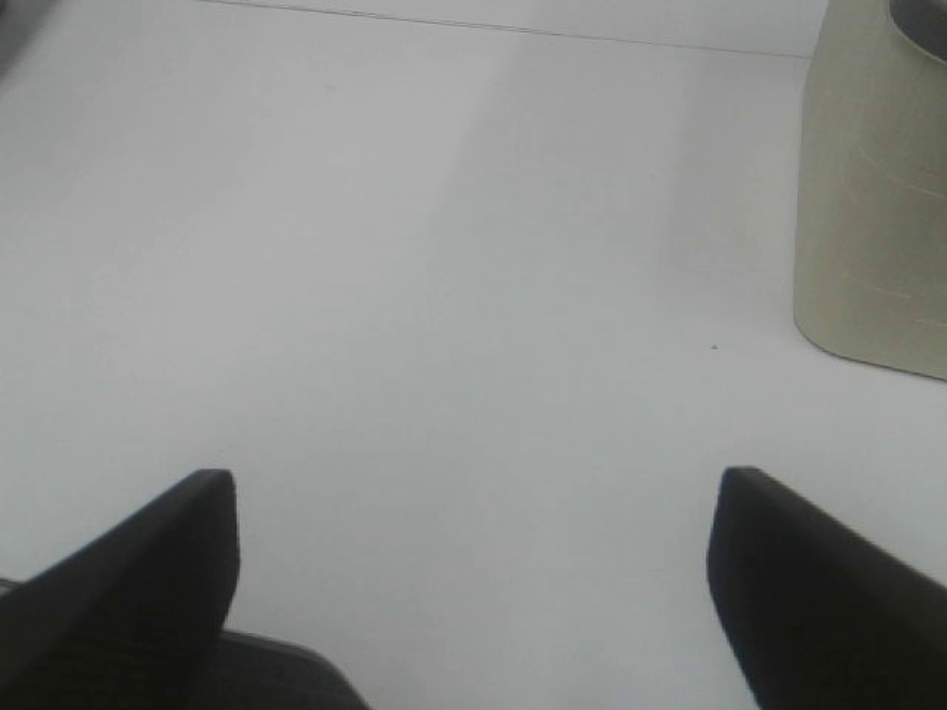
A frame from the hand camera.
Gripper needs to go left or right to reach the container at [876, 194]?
Right
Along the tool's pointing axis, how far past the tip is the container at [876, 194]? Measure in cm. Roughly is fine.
About 26 cm
